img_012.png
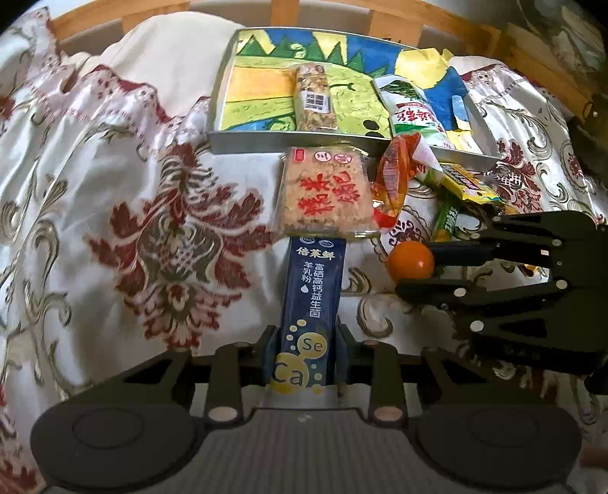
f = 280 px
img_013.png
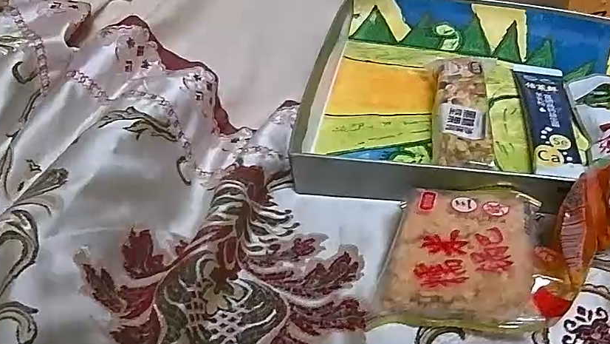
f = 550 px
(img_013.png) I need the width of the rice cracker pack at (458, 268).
3.0 inches.
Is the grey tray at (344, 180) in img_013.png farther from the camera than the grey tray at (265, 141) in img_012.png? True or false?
True.
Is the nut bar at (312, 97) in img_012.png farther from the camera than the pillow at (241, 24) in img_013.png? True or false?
False.
